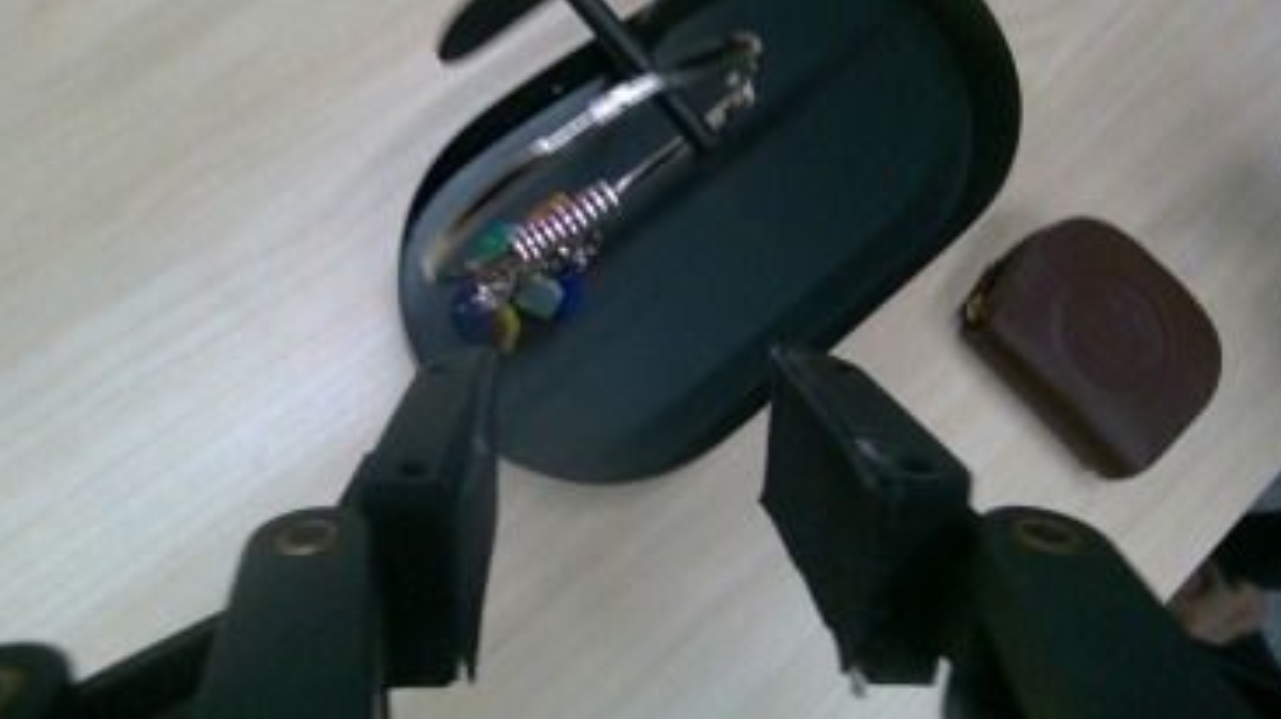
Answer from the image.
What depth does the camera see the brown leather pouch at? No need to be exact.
about 33 cm
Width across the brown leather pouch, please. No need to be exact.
about 11 cm
